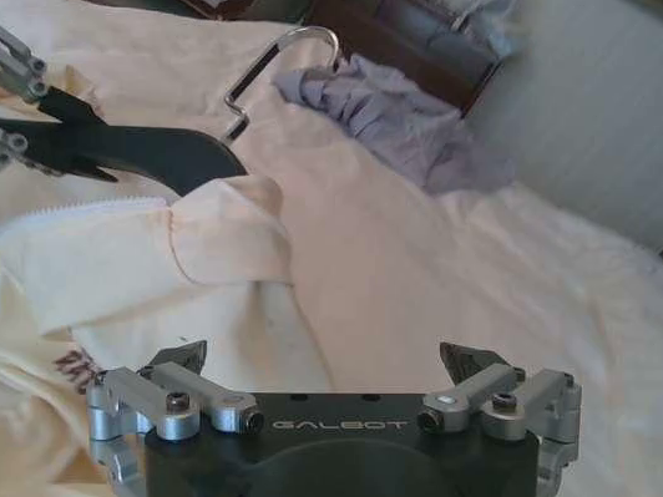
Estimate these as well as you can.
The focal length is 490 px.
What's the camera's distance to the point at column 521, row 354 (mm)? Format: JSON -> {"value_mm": 609}
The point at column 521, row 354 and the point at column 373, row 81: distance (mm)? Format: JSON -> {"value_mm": 716}
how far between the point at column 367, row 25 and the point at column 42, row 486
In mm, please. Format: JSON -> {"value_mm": 2974}
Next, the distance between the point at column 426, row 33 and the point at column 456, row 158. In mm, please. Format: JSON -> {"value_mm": 1926}
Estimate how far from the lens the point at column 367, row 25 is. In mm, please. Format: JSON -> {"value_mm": 2835}
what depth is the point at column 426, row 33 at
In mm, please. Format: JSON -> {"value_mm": 2735}
